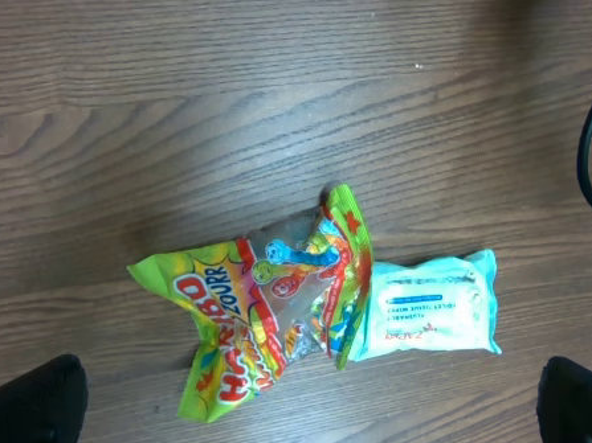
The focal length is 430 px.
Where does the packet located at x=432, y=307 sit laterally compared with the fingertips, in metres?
right by 0.098 metres
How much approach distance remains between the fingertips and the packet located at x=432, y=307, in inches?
8.0 inches
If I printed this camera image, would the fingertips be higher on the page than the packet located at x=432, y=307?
no
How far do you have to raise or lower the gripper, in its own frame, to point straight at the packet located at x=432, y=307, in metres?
down by 0.129 metres
